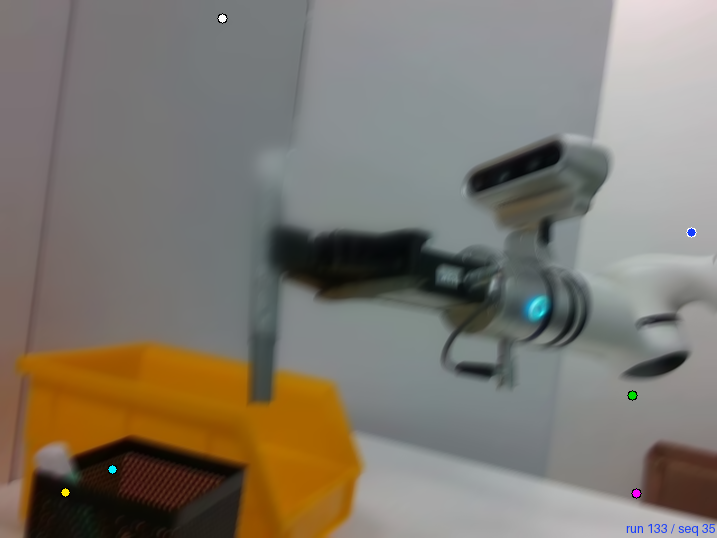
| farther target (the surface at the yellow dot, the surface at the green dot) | The surface at the green dot. |
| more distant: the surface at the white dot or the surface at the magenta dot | The surface at the magenta dot. |
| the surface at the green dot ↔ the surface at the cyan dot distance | 261.3 centimetres. |
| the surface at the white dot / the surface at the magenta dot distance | 249.6 centimetres. |
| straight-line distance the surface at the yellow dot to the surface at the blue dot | 248.6 centimetres. |
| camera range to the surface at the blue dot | 239.8 centimetres. |
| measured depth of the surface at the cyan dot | 35.3 centimetres. |
